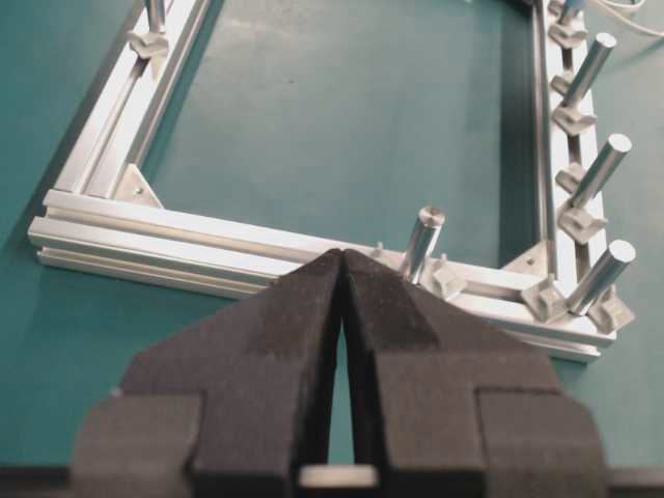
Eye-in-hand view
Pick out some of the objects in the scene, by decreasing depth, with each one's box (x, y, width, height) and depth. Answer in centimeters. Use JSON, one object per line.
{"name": "silver metal rod", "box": [561, 33, 55, 74], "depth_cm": 38.0}
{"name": "aluminum extrusion frame", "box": [29, 0, 587, 362], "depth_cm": 33.9}
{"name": "silver metal rod", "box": [571, 134, 61, 74], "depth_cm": 33.5}
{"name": "silver metal rod", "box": [400, 206, 45, 78], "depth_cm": 30.6}
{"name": "silver metal rod", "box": [568, 240, 68, 75], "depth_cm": 29.8}

